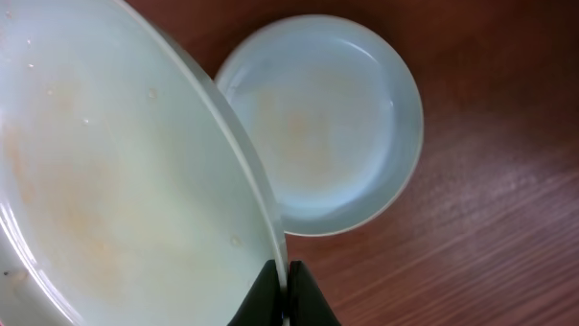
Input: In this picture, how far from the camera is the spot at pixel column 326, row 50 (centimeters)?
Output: 26.9cm, roughly.
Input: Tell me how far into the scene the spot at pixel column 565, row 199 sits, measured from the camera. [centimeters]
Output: Its depth is about 30.9cm.
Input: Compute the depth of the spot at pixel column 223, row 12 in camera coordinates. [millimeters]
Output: The spot at pixel column 223, row 12 sits about 259mm away.
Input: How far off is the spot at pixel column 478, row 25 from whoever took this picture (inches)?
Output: Approximately 10.9in.
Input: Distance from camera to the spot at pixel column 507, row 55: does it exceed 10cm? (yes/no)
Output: Yes
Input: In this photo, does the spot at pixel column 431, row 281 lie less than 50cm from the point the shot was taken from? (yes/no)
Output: Yes
